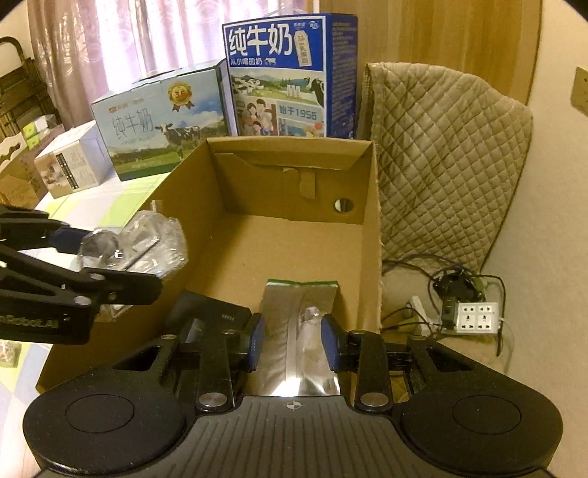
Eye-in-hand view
Q: Is distance camera to the spot at (383, 143) smaller than 11 inches? Reply YES or NO.
A: NO
Q: Is the camera closer to the spot at (208, 122) than to the spot at (143, 45)? Reply YES or NO.
A: YES
Q: Along the viewing direction, how far away is the silver foil pouch at (299, 316)? A rough figure will do.
A: 9 inches
